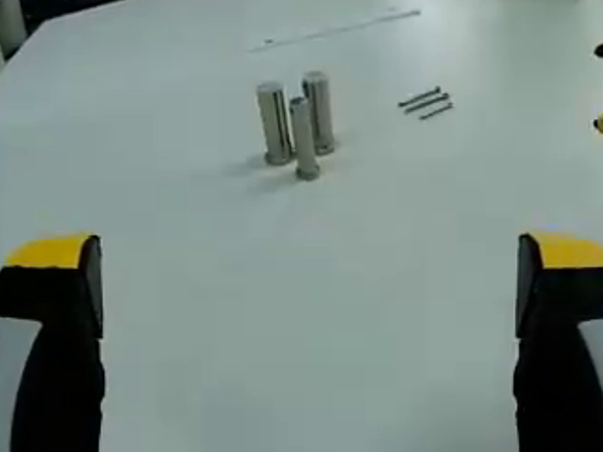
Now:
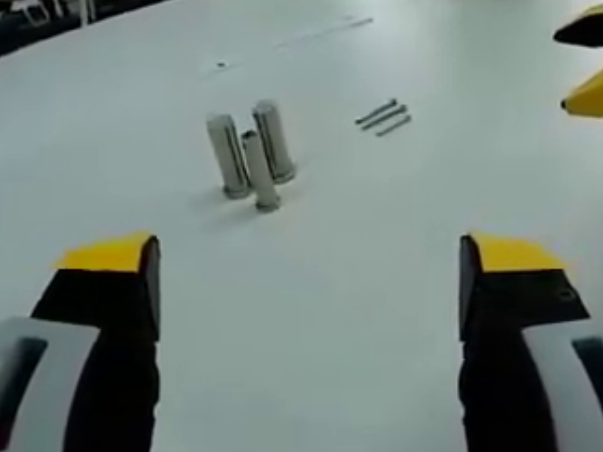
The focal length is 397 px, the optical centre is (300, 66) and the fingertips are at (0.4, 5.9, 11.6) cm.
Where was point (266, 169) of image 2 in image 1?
[310, 138]
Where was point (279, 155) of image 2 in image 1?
[322, 127]
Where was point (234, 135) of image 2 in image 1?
[281, 101]
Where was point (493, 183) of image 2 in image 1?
[530, 179]
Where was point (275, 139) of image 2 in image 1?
[321, 110]
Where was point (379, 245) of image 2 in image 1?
[417, 223]
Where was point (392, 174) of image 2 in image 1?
[433, 157]
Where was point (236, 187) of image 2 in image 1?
[277, 154]
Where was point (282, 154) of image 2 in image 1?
[326, 126]
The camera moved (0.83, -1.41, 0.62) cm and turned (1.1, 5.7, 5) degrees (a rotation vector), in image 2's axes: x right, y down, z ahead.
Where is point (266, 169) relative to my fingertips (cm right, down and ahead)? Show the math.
Match in image 1: (310, 138)
Lens distortion: too large to triangulate
Estimated depth ≈ 27.2 cm
Right of the camera ≈ -2.4 cm
Down from the camera ≈ 7.2 cm
Offset = (right, down, depth) - fingertips = (-2.4, 7.2, 27.2) - (0.4, 5.9, 11.6) = (-2.8, 1.3, 15.6) cm
Would the fingertips close on that exact spot? no
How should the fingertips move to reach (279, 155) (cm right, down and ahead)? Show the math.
Match in image 1: (322, 127)
Lens distortion: small
With the camera's turn undone = (322, 127) rotated by (-1.1, -5.7, -5) degrees = (288, 134)
Shift in y = 134 - 155 = -21 px
Pixels from centre = 134 - 66 = 68 px
Depth = (focal length · move down - pixels from centre · move ahead) / shift = (397 · (-1.41) - 68 · 0.62) / (-21) = (-559.77 - 42.16) / (-21) = -601.93 / (-21) = 28.7 cm
Right of the camera ≈ -1.6 cm
Down from the camera ≈ 6.6 cm
Offset = (right, down, depth) - fingertips = (-1.6, 6.6, 28.7) - (0.4, 5.9, 11.6) = (-2.0, 0.7, 17.1) cm
Would the fingertips close on that exact spot? no
